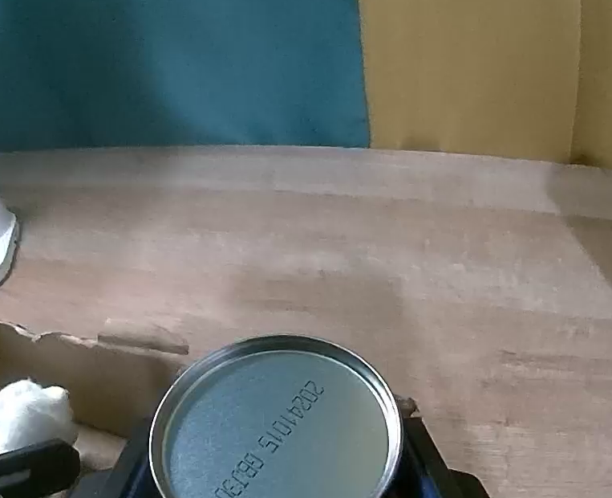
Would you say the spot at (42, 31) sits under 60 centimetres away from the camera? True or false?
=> True
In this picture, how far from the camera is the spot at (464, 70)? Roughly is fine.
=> Roughly 32 centimetres
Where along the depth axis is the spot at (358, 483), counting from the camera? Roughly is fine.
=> Roughly 9 centimetres
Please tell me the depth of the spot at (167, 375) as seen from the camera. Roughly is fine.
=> Roughly 16 centimetres
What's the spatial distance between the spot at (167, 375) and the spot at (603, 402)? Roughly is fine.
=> Roughly 19 centimetres
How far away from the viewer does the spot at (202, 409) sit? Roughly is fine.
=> Roughly 10 centimetres
